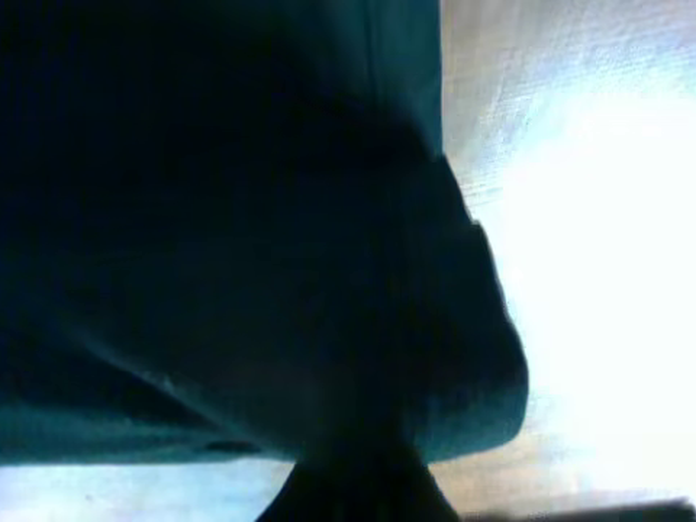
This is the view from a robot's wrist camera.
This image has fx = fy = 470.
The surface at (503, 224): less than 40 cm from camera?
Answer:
Yes.
